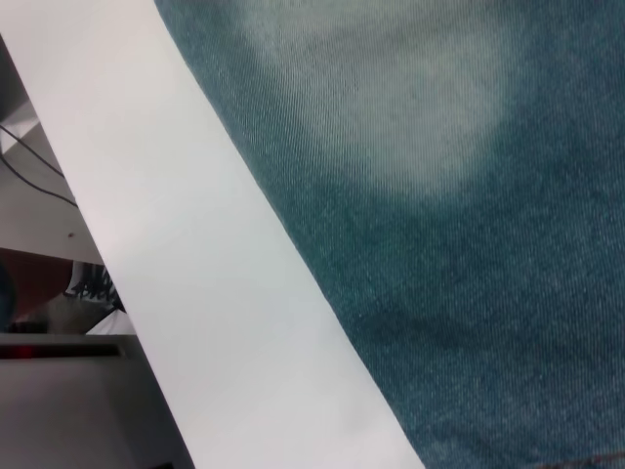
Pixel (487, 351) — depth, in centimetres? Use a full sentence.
Pixel (487, 351) has a depth from the camera of 20.9 cm.
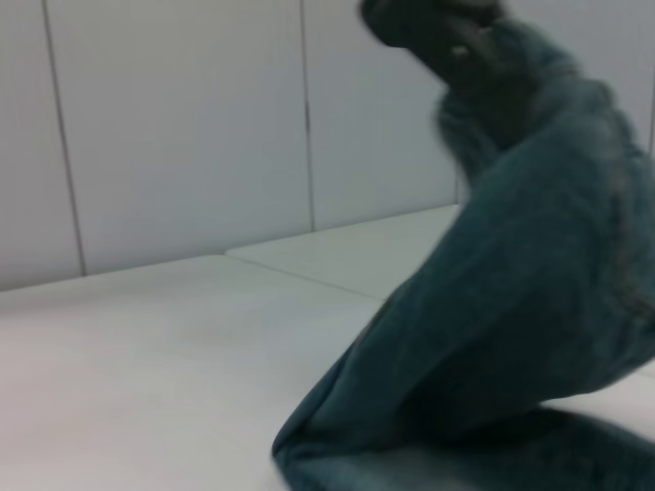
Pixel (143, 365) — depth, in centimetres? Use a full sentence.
Pixel (143, 365) has a depth from the camera of 53.6 cm.
